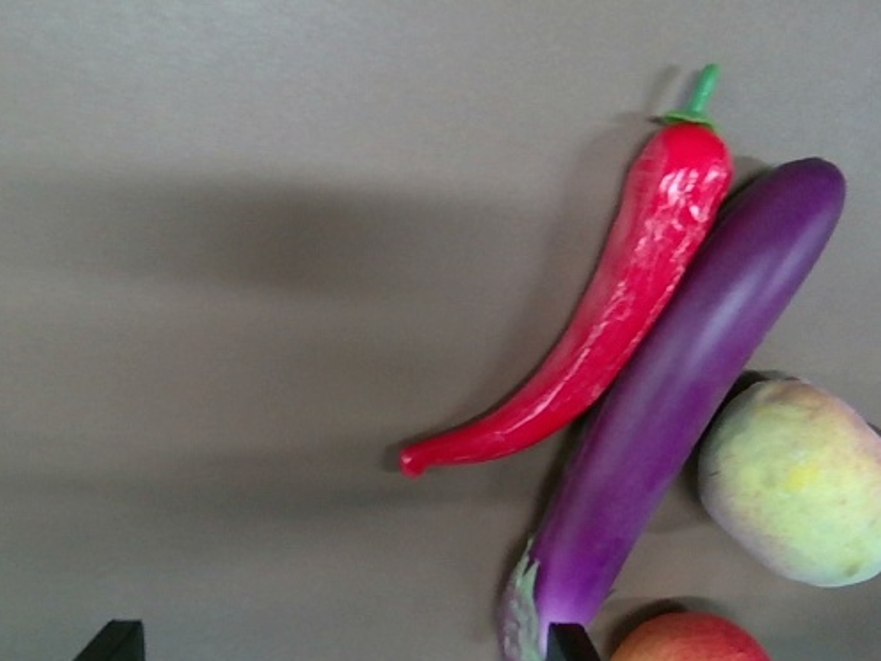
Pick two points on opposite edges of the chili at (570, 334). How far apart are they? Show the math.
Actual span ≈ 13.9 cm
Edge pixels: (468, 462), (724, 143)
Span in the image = sqrt((724 - 468)^2 + (462 - 143)^2) = 409 px
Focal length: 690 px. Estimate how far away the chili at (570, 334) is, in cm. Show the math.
Depth = focal length * actual span / span in the image = 690 * 13.9 / 409 = 23.4 cm
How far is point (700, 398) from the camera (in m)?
0.24
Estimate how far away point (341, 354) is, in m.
0.25
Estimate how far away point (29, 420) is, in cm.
23.7
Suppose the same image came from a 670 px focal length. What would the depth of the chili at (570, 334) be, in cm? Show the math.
Depth = focal length * actual span / span in the image = 670 * 13.9 / 409 = 22.8 cm
